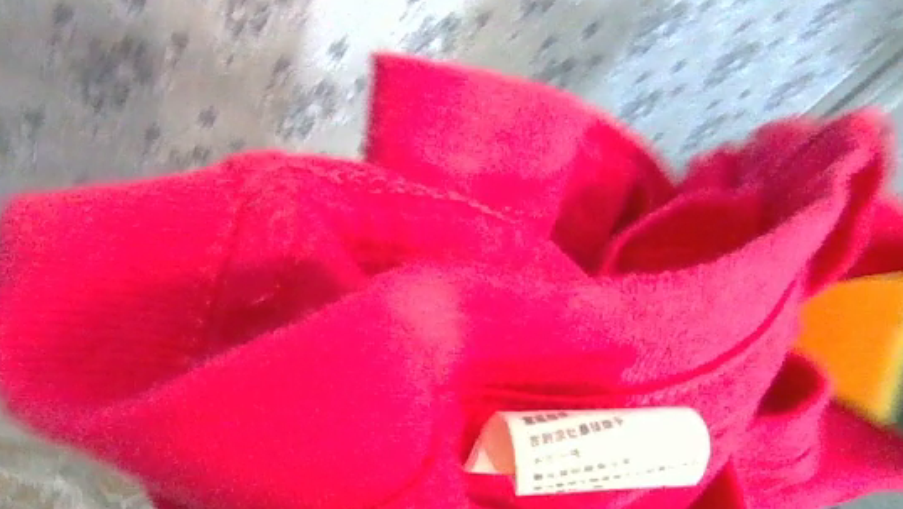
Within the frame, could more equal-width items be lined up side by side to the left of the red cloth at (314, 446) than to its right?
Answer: no
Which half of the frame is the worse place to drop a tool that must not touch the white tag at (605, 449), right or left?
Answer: right
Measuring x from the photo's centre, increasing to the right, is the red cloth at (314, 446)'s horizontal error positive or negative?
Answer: negative
